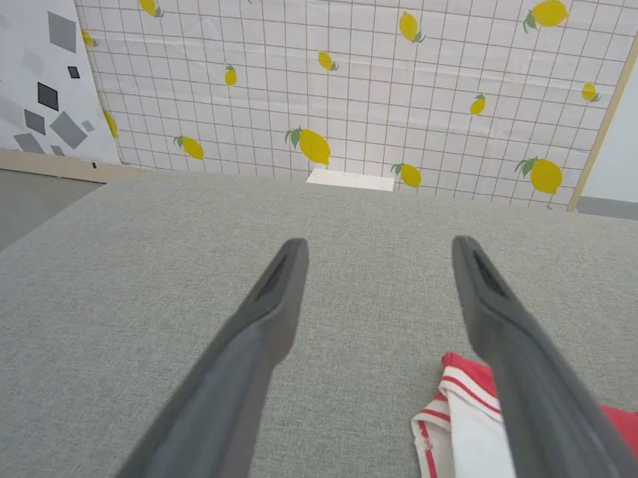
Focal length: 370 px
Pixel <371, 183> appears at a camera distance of 92 cm.
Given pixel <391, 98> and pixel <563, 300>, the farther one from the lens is pixel <391, 98>.
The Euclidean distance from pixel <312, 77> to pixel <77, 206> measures 59 cm.
